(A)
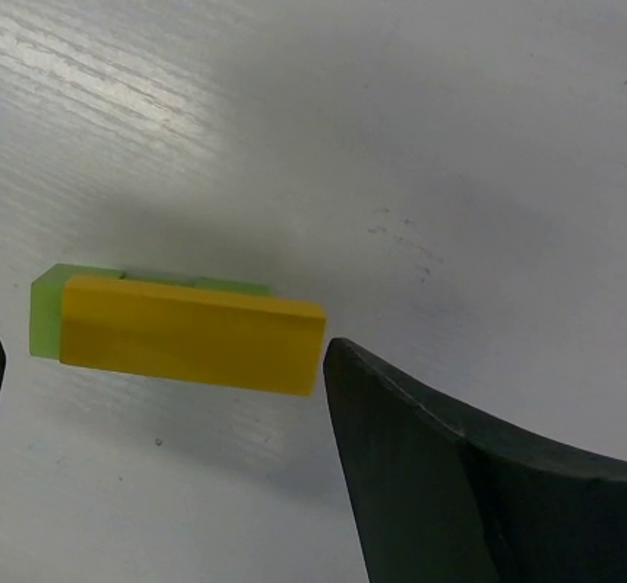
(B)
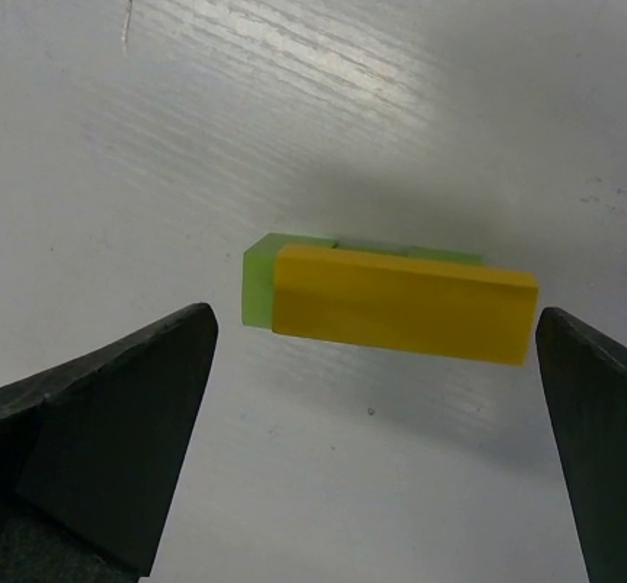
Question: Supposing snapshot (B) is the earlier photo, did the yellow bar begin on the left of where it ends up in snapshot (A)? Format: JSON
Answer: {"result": "no"}

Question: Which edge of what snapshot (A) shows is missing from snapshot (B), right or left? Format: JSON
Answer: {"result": "right"}

